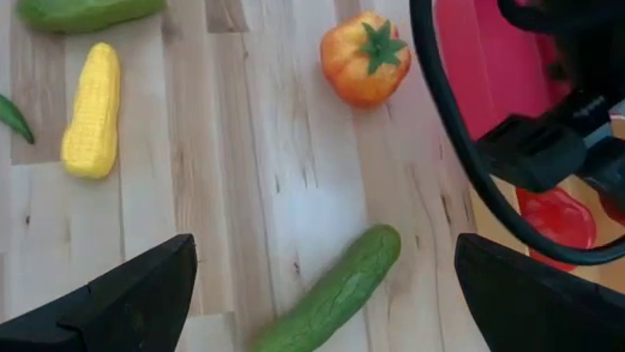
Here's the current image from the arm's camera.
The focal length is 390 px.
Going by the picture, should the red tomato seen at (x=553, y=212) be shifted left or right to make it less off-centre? left
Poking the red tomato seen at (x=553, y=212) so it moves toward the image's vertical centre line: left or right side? right
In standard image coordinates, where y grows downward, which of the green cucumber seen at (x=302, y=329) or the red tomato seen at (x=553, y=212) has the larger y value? the green cucumber
